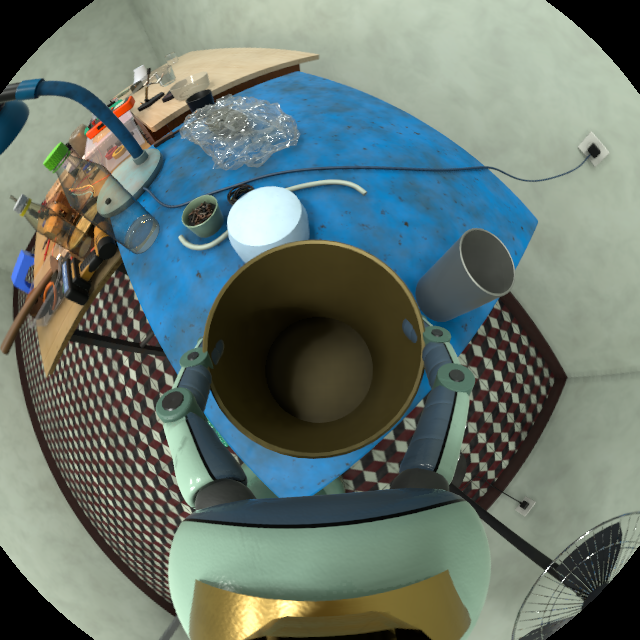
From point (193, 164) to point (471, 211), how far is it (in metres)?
0.505

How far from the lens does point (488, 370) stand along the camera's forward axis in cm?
97.5

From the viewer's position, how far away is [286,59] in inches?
17.14

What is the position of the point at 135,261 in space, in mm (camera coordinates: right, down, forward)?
(-302, -96, 295)

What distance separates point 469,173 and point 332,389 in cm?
45.5

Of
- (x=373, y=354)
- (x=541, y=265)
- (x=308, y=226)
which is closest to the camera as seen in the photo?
(x=373, y=354)

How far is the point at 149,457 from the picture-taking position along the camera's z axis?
0.904m

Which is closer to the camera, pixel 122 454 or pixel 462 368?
pixel 462 368

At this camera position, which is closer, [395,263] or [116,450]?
[395,263]

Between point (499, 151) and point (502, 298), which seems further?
point (502, 298)

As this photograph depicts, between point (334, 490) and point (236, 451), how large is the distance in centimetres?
71.2

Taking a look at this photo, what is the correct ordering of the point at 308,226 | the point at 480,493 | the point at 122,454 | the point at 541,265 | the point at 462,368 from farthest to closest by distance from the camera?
the point at 122,454 > the point at 480,493 > the point at 541,265 > the point at 308,226 > the point at 462,368

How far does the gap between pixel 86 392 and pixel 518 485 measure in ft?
8.618

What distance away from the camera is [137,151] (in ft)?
0.949

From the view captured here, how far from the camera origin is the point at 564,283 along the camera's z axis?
62.0cm

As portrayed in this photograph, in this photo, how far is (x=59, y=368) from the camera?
100.5 centimetres

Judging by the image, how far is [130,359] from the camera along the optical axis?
1019 mm

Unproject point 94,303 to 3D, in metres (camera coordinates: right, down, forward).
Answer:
(-1.562, -0.114, 1.100)

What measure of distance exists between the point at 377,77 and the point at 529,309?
132.8 cm

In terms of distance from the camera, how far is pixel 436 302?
229 millimetres

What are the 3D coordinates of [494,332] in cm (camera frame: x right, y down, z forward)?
(92.7, 6.6, 101.4)

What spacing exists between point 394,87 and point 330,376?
1.106 m

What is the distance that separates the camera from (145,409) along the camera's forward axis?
3.158ft
